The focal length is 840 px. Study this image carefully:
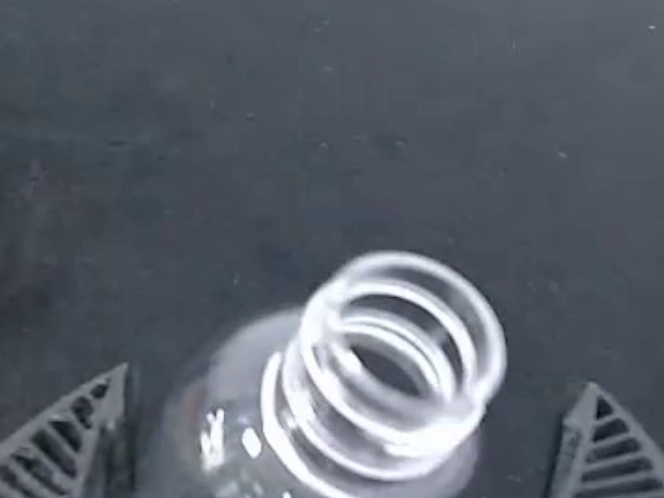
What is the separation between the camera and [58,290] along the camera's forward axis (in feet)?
0.67

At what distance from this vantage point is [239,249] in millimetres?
227

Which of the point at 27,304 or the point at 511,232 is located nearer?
the point at 27,304

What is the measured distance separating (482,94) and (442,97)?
0.049 ft

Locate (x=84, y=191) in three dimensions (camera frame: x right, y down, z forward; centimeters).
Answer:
(-6.7, -1.6, 22.5)

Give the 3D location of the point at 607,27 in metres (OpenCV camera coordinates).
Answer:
(0.103, -0.084, 0.339)

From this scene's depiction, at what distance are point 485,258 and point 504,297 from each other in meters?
0.01

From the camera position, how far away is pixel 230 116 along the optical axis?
257mm

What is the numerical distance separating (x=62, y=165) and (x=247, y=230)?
0.06 meters

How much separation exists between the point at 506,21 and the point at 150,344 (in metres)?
0.20

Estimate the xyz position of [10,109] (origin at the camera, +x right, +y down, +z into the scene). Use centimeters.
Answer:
(-9.2, -4.0, 23.6)

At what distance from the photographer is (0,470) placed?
10.4 centimetres

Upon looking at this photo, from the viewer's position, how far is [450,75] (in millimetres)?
297

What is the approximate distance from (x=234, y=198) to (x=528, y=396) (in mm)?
94

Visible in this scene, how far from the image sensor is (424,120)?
279 mm

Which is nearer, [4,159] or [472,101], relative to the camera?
[4,159]

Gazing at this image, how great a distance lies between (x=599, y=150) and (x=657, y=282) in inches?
2.07

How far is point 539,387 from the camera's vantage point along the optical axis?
227 mm

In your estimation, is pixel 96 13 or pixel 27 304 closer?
pixel 27 304

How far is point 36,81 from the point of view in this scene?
9.65 inches

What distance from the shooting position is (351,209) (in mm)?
247
